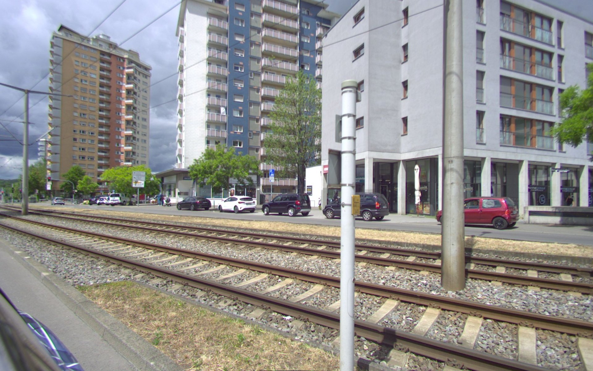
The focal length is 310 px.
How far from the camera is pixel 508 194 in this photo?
26.2m

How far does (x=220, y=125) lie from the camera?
185ft

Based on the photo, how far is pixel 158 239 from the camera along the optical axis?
11.8 metres

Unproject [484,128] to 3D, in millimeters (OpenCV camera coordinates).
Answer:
(13699, -3881, 21943)

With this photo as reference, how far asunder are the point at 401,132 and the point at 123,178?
4012cm

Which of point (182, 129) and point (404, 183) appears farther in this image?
point (182, 129)

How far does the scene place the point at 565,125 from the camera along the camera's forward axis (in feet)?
82.8

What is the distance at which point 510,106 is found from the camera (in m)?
23.0

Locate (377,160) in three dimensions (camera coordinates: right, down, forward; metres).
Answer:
(6.97, -1.86, 25.06)

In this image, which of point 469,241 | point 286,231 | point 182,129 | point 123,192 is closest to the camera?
point 469,241

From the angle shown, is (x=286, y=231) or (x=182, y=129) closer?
(x=286, y=231)

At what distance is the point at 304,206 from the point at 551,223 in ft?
45.6

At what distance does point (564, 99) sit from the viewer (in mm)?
25284

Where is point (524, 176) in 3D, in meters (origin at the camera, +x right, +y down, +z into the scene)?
(17.46, -0.62, 23.15)

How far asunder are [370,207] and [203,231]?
951 centimetres

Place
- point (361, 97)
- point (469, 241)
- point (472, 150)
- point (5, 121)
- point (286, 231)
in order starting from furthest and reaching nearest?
point (5, 121)
point (472, 150)
point (286, 231)
point (469, 241)
point (361, 97)

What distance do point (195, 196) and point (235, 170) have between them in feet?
45.6

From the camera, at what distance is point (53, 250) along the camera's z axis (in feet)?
29.9

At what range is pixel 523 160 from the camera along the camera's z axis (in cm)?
2321

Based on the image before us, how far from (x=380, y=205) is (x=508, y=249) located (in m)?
10.0

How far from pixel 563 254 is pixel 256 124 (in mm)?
54485

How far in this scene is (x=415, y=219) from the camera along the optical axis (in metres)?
21.6

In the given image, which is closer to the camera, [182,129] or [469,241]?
[469,241]
